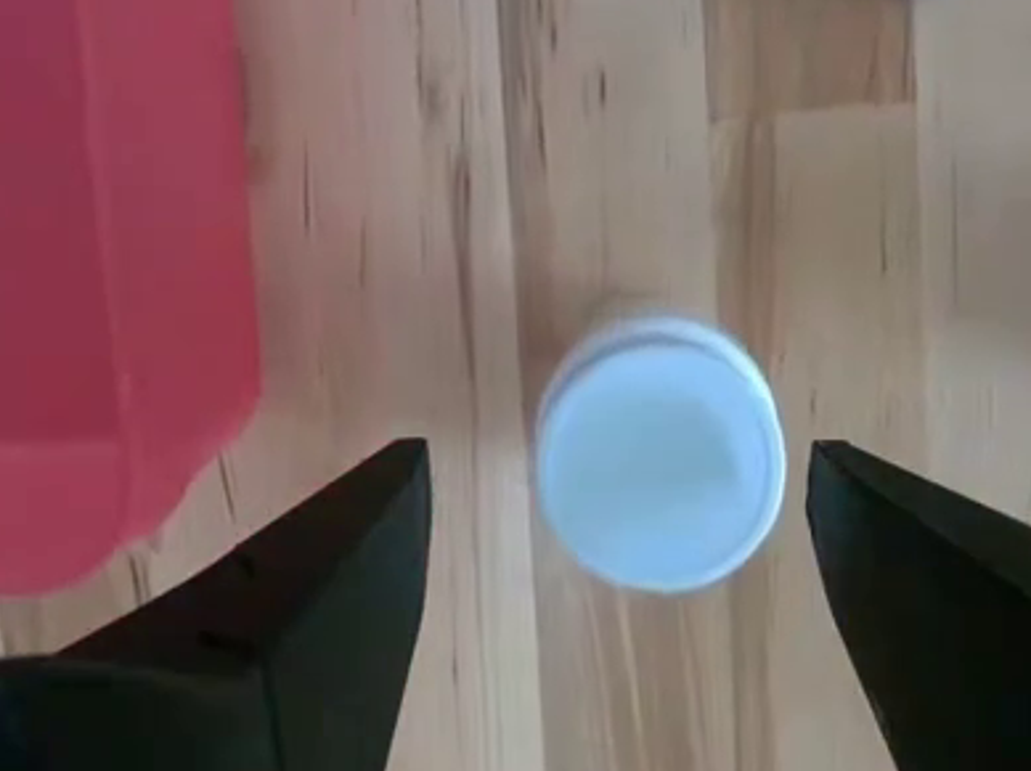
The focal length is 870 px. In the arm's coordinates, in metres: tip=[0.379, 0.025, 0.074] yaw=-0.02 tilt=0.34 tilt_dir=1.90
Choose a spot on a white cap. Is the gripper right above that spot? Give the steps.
White cap: pixel (661, 459)
Spot straight below the gripper: (631, 451)
Offset right in the image ~ 0.004 m
Offset up in the image ~ -0.001 m
Image right, in the arm's axes = (cos(yaw), sin(yaw)) = (cos(-0.02), sin(-0.02)) = (1.000, -0.020)
Image up, in the arm's axes = (-sin(yaw), cos(yaw)) = (0.020, 1.000)
Move = offset right * image right + offset up * image up = 0.004 * (1.000, -0.020) + (-0.001) * (0.020, 1.000) = (0.004, -0.001) m
Goal = tip + move = (0.379, 0.025) + (0.004, -0.001) = (0.383, 0.024) m
Distance to move = sqrt(0.004**2 + (-0.001)**2) = 0.004 m
Lined up (within 0.02 m)? 0.004 < 0.02, so yes
